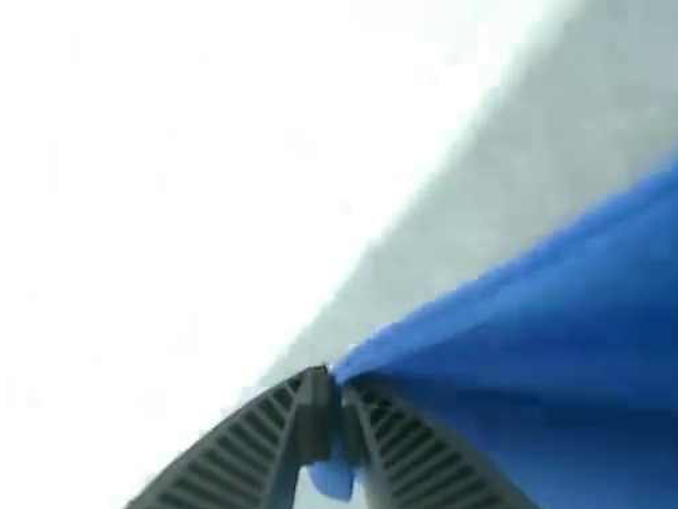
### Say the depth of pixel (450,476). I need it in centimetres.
9.6 centimetres.

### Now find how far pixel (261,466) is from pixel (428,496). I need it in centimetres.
2.8 centimetres.

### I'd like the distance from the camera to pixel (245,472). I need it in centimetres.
9.9 centimetres.

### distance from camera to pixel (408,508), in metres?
0.091 metres.

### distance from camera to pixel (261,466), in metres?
0.101 metres.

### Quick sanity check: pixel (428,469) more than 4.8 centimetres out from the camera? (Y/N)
Y.

